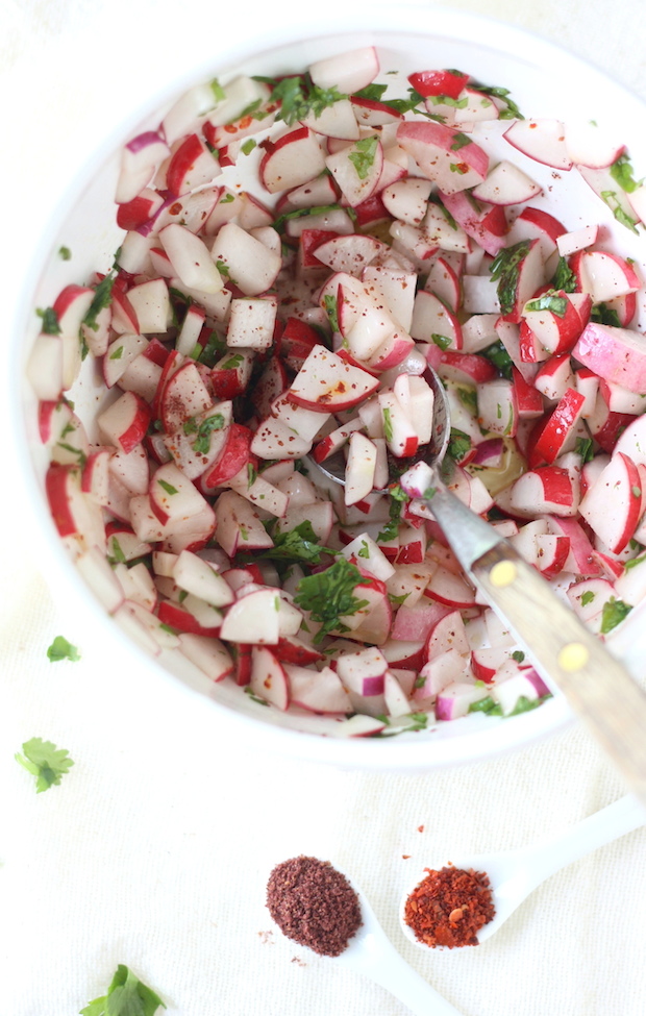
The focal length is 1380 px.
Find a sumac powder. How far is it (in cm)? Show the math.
Position in the image: (314, 905)
Edge pixels: (277, 865), (347, 945)
Apparent span = √((347 - 277)² + (945 - 865)²) = 106 px
Real span ≈ 3.6 cm
Depth = focal length × real span / apparent span = 1380 × 3.6 / 106 = 46.9 cm
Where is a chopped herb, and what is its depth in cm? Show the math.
Position in the image: (300, 97)
Edge pixels: (255, 79), (346, 97)
Apparent span = √((346 - 255)² + (97 - 79)²) = 93 px
Real span ≈ 2.6 cm
Depth = focal length × real span / apparent span = 1380 × 2.6 / 93 = 38.6 cm
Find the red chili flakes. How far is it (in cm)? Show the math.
Position in the image: (449, 907)
Edge pixels: (410, 927), (489, 887)
Apparent span = √((489 - 410)² + (927 - 887)²) = 89 px
Real span ≈ 3.0 cm
Depth = focal length × real span / apparent span = 1380 × 3.0 / 89 = 46.5 cm
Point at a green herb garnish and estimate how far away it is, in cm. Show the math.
Position in the image: (330, 596)
Edge pixels: (314, 640), (350, 564)
Apparent span = √((350 - 314)² + (640 - 564)²) = 84 px
Real span ≈ 2.6 cm
Depth = focal length × real span / apparent span = 1380 × 2.6 / 84 = 42.7 cm
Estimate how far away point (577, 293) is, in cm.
43.6
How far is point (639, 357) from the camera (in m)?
0.427
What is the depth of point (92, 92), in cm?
46.7
